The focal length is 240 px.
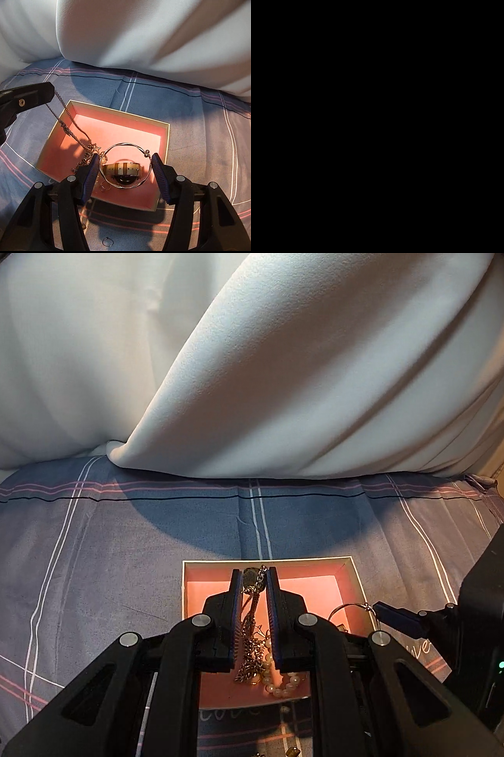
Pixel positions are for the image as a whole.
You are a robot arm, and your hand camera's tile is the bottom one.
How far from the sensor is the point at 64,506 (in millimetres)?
312

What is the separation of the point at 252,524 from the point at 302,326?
274 millimetres

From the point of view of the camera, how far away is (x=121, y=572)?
0.262m

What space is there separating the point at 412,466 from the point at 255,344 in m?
0.443

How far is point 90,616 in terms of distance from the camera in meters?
0.214

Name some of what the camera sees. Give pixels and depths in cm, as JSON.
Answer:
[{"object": "round pendant", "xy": [250, 580], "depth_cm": 13.6}]

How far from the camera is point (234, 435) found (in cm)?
23.9

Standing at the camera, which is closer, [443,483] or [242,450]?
[242,450]

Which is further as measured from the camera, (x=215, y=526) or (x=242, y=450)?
(x=215, y=526)

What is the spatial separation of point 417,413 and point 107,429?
47.6 centimetres

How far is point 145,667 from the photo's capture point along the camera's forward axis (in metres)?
0.062

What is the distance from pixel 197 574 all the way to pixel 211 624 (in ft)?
0.630

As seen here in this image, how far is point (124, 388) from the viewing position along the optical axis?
10.57 inches

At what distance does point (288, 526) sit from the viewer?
1.151ft

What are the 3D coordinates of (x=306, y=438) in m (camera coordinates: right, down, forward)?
(0.059, -0.072, 0.245)

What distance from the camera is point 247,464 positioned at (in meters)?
0.290

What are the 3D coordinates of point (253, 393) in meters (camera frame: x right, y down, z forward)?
(0.001, -0.087, 0.171)
